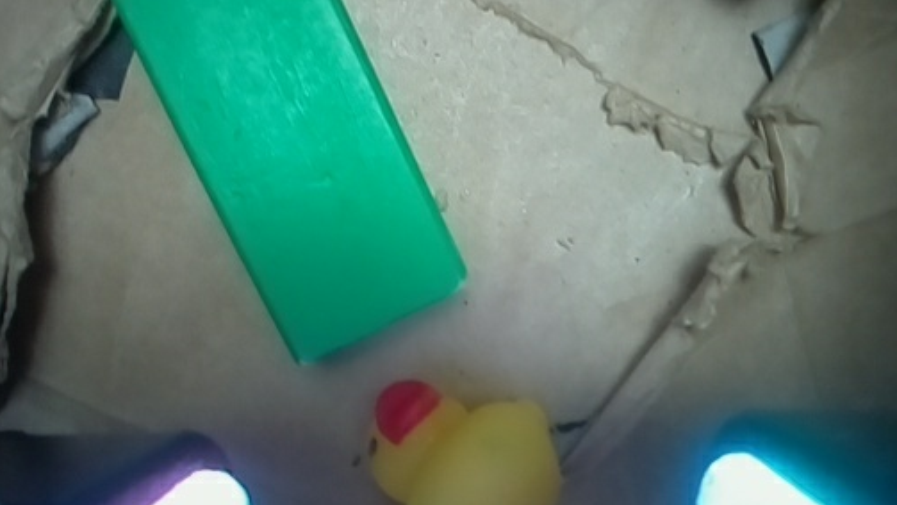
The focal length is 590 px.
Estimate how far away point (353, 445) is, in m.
0.10
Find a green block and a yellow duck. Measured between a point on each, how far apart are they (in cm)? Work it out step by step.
Green block: pixel (288, 131), depth ≈ 8.4 cm
Yellow duck: pixel (466, 496), depth ≈ 8.2 cm
Offset in the image plane ≈ 5.7 cm
Depth offset = 8.4 - 8.2 = 0.2 cm
Total distance = √(offset in the image plane² + depth offset²) = √(5.7² + 0.2²) = 5.7 cm
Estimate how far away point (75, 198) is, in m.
0.10
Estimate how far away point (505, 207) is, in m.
0.10
